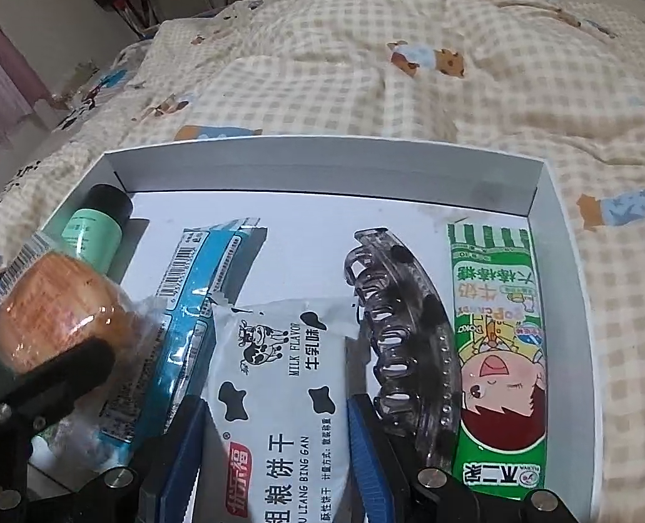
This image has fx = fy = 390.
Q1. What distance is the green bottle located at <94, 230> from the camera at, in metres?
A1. 0.181 metres

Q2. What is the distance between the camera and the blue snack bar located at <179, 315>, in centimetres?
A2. 15.3 centimetres

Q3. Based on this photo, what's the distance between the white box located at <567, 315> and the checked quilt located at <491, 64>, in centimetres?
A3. 23.7 centimetres

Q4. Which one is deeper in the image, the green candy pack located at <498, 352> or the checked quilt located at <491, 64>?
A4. The checked quilt

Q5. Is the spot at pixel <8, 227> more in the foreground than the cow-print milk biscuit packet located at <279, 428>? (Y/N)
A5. N

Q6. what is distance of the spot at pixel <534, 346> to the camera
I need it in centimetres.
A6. 12.8 centimetres

